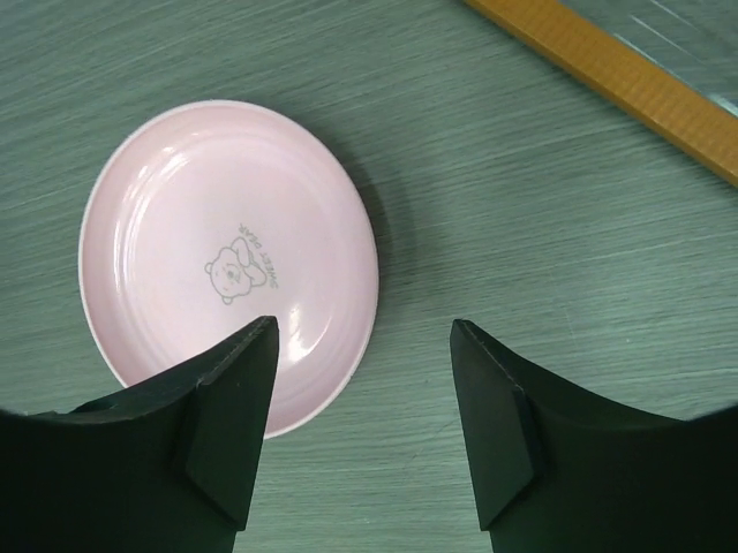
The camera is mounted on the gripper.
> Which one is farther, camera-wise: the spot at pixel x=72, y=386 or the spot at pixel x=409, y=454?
the spot at pixel x=72, y=386
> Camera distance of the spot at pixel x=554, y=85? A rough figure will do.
9 inches
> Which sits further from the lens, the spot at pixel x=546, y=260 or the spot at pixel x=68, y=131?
the spot at pixel x=68, y=131
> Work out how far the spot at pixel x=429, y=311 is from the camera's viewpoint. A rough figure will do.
10 inches
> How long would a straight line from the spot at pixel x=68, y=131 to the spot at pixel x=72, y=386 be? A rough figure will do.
7 inches
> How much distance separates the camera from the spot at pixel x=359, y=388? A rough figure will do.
11 inches
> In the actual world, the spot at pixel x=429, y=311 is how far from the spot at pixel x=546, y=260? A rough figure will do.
3 inches
